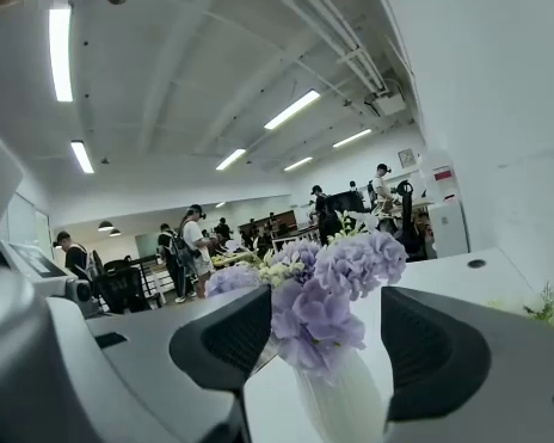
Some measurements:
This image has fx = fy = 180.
Taking the spot at pixel (375, 352) as the closer one, how much farther is the spot at pixel (445, 145)? Reply in plain English.

Relative to the spot at pixel (375, 352), the spot at pixel (445, 145) is further back by 675 millimeters.

depth from camera for the spot at pixel (345, 141)
Reply in plain English.

In this image, the depth of the spot at pixel (345, 141) is roughly 5006 millimeters.

Which is the closer of the two, the spot at pixel (422, 78) or the spot at pixel (312, 34)? Reply in plain English.

Out of the spot at pixel (422, 78) and the spot at pixel (312, 34), closest to the camera is the spot at pixel (422, 78).

What's the 3D distance the spot at pixel (327, 153) to the spot at pixel (404, 60)? Reply in plain English.

The direct distance between the spot at pixel (327, 153) and the spot at pixel (404, 60) works out to 4471 millimeters.

Could you work out the distance between the spot at pixel (345, 141) and the spot at pixel (422, 78)? Reply in plain English.

The spot at pixel (422, 78) lies at a distance from the spot at pixel (345, 141) of about 4501 millimeters.

Depth-wise, which is further back, the spot at pixel (327, 153) or the spot at pixel (404, 60)? Reply in plain English.

Of the two, the spot at pixel (327, 153) and the spot at pixel (404, 60), the farther is the spot at pixel (327, 153).

how far between the spot at pixel (312, 34) and the spot at pixel (375, 352)
Reply in plain English.

Measured point to point, the spot at pixel (312, 34) and the spot at pixel (375, 352) are 3523 millimeters apart.

